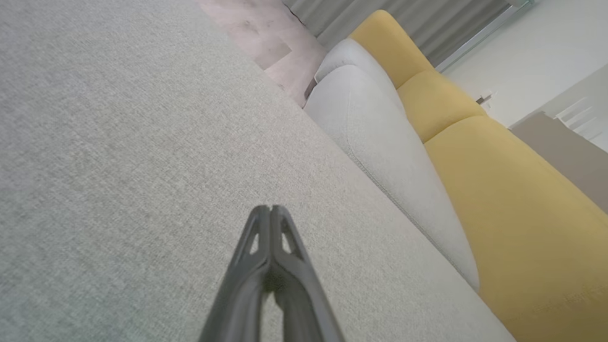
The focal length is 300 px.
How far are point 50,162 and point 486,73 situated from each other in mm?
2976

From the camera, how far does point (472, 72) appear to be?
2.755 metres

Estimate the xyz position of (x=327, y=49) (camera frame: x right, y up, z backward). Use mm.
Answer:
(249, 1365, -3530)

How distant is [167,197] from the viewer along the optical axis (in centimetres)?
16.1

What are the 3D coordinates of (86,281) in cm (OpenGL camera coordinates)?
(-8.9, -4.5, -11.2)

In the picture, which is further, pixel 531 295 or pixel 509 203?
pixel 509 203

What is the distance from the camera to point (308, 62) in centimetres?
246.1

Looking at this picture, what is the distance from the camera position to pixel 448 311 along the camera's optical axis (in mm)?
346

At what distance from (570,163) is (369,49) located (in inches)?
70.21

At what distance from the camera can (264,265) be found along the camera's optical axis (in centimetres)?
7.5

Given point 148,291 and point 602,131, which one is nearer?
point 148,291

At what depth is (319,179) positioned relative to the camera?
304mm

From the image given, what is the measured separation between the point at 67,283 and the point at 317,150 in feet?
0.924

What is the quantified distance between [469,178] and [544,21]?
2051 millimetres

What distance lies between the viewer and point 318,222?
25.5 cm

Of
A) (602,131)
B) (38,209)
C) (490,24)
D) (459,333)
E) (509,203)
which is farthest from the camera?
(490,24)

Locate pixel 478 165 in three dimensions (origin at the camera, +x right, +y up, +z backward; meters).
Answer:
(0.683, 0.021, -1.270)

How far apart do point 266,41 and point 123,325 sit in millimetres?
2034

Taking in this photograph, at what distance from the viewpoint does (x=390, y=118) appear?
3.582 ft

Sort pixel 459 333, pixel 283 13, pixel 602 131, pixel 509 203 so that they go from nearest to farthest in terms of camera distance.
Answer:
pixel 459 333 < pixel 509 203 < pixel 602 131 < pixel 283 13

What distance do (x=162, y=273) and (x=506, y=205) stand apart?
1127 millimetres

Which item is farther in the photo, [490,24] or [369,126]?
[490,24]

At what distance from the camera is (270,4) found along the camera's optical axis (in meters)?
2.805
